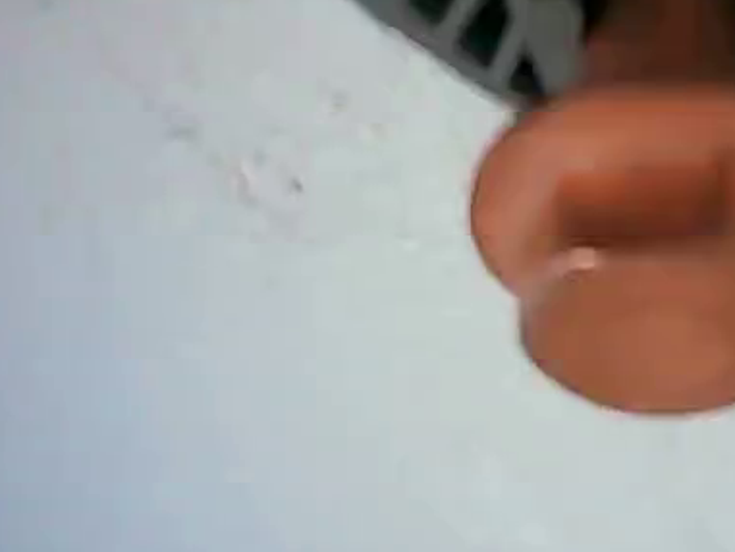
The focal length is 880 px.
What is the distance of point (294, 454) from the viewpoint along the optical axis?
0.246 meters

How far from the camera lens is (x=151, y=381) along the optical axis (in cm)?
24.2

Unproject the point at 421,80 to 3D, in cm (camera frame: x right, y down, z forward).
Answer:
(1.8, -6.5, 29.2)

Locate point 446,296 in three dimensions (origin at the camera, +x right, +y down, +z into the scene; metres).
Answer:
(0.024, 0.006, 0.270)

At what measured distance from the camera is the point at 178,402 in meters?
0.242

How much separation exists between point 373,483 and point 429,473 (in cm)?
1.7

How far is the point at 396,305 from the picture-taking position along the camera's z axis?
0.870 feet

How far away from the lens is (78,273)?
0.245 meters

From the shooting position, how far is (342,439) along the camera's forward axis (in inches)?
9.85

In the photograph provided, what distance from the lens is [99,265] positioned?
9.73 inches

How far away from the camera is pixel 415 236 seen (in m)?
0.274

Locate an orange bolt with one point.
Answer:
(664, 249)

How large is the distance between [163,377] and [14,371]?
0.037 meters
